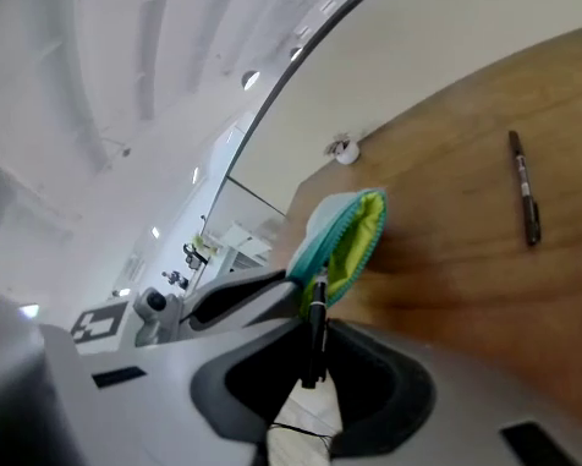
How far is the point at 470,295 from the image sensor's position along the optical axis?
11.2 cm

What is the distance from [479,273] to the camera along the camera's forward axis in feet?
0.364

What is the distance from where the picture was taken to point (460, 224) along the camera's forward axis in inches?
5.75

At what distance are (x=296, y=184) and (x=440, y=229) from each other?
61.9 centimetres

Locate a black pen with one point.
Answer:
[317, 335]

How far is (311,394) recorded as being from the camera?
196 millimetres

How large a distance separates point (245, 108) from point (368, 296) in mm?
5356

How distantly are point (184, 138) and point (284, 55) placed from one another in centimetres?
352.5

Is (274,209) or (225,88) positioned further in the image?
(225,88)

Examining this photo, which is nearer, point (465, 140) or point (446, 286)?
point (446, 286)

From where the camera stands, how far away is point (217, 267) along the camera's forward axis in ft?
4.686

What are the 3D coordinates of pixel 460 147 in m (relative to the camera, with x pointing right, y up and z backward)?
(0.233, 0.121, -0.177)

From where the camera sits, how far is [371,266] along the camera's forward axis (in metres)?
0.232

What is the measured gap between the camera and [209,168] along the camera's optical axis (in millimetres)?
4795

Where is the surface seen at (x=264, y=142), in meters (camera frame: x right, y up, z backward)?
(-0.098, 0.313, -0.604)

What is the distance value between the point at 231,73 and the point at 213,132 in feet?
6.458

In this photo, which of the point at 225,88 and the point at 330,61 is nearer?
the point at 330,61

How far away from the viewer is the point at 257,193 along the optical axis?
900 mm
